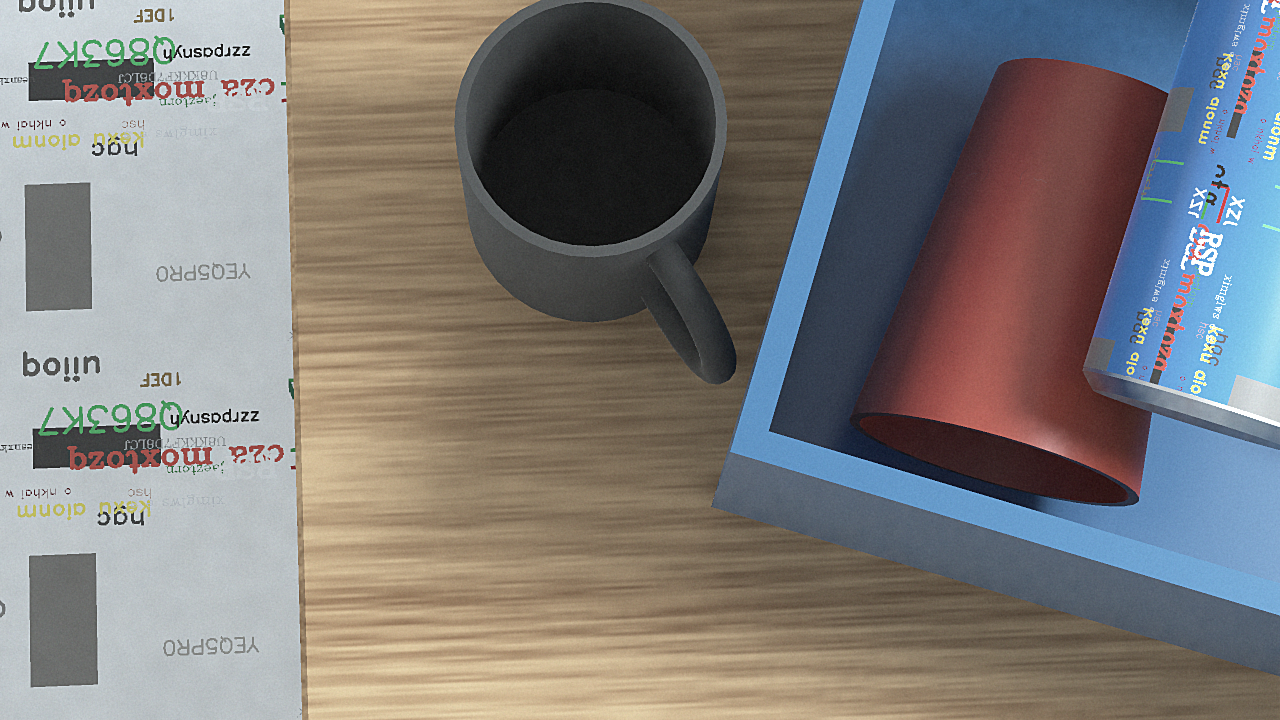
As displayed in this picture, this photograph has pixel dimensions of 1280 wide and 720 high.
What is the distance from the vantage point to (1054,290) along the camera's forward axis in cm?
87.0

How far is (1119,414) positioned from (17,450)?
3.018 feet

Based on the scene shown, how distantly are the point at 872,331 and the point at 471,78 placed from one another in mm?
159

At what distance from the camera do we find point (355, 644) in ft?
3.058

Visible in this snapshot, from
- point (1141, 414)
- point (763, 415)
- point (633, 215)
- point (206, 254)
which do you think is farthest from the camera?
point (206, 254)

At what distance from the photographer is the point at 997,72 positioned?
2.992ft

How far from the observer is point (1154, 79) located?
3.154 feet

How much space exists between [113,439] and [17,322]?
0.266 feet

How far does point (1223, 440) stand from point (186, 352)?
84.4 centimetres

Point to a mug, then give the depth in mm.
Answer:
(598, 168), 952 mm

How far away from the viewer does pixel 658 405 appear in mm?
945

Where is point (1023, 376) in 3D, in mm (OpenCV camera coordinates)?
(104, 4, 862)

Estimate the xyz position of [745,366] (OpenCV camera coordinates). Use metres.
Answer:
(0.031, 0.002, 0.948)

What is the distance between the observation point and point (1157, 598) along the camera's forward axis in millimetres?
853

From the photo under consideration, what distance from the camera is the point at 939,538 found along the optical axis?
2.835 ft

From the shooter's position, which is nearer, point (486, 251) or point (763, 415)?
point (763, 415)

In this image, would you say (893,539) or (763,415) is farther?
(893,539)

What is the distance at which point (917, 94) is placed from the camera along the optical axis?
959mm
